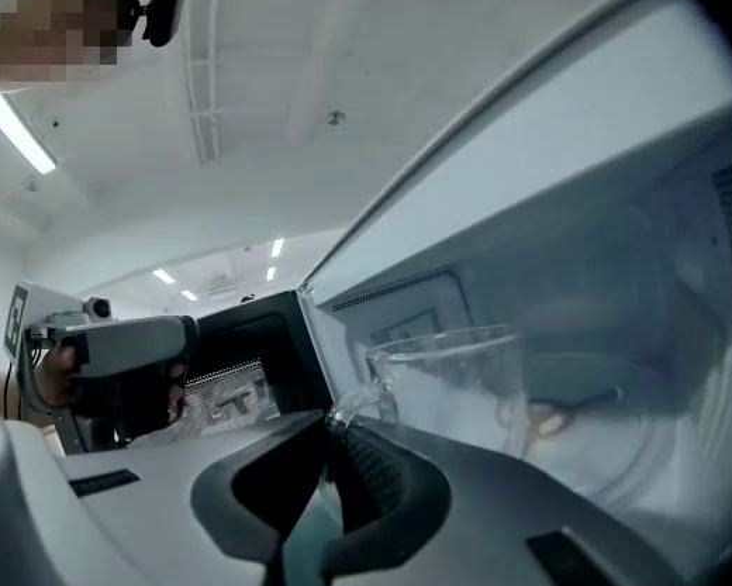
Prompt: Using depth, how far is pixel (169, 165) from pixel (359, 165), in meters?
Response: roughly 2.652 meters

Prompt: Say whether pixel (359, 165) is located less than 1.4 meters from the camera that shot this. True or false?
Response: false

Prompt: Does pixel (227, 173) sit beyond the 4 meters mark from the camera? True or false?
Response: false

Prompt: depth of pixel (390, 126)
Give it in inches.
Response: Roughly 114.6 inches from the viewpoint.

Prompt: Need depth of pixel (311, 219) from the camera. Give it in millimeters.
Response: About 2761 millimeters.

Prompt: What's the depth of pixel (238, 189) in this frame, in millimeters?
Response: Its depth is about 2259 millimeters.

